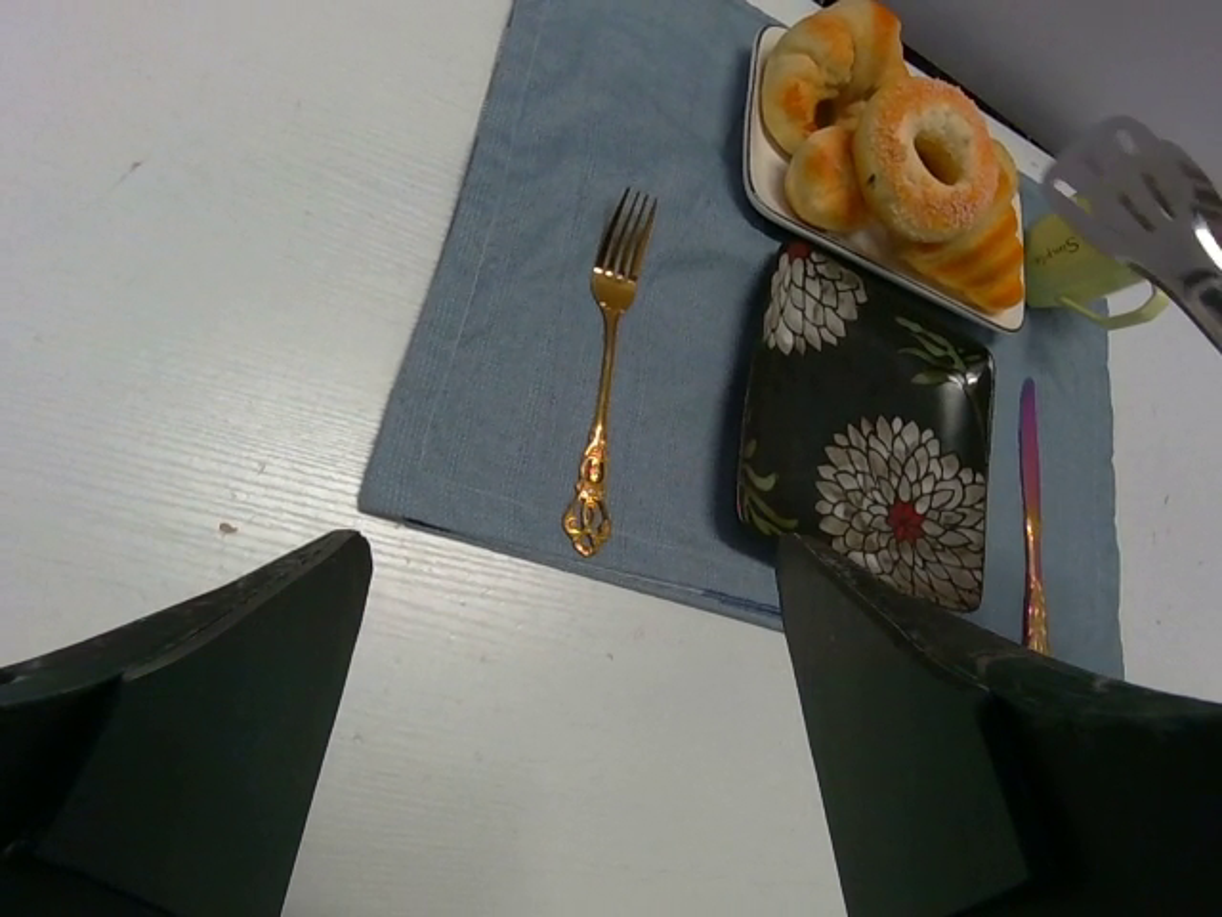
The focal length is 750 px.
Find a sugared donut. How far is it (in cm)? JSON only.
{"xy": [923, 144], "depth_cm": 44.1}
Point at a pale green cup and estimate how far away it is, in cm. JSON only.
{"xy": [1072, 276], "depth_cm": 54.6}
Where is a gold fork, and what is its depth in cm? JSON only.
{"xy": [625, 237], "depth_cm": 42.4}
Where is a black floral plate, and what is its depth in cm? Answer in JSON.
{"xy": [863, 453], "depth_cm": 46.9}
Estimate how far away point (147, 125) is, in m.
0.33
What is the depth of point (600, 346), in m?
0.41
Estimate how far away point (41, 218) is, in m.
0.31
